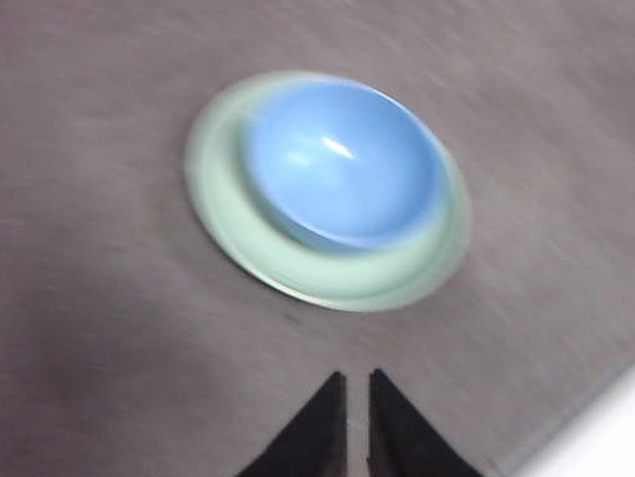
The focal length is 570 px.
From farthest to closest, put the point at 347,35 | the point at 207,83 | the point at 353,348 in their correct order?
the point at 347,35, the point at 207,83, the point at 353,348

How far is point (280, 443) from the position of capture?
0.091 metres

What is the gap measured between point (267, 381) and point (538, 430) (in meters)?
0.187

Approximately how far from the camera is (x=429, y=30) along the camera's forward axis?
565mm

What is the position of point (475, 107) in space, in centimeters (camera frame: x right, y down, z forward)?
(14.6, -12.1, 52.4)

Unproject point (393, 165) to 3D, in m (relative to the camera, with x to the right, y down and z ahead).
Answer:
(0.058, -0.056, 0.436)

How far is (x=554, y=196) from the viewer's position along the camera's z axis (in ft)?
1.604

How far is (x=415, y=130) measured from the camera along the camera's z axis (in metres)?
0.428

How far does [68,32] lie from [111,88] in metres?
0.065

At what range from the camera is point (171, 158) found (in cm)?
43.2

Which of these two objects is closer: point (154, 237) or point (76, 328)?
point (76, 328)

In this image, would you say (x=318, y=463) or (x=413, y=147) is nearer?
(x=318, y=463)

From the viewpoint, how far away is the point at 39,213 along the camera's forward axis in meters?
0.389

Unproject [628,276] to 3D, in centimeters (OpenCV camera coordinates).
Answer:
(25.9, 3.2, 46.2)

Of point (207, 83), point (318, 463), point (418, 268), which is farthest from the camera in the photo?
point (207, 83)

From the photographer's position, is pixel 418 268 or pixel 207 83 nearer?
pixel 418 268

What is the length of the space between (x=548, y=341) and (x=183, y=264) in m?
0.270

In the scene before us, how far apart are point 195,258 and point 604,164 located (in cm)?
38.3

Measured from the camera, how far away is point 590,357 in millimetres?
416

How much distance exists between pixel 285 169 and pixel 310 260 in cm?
7.5

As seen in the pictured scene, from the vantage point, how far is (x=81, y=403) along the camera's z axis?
33.5 centimetres

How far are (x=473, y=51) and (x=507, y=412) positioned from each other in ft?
1.166

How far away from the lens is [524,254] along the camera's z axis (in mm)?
452
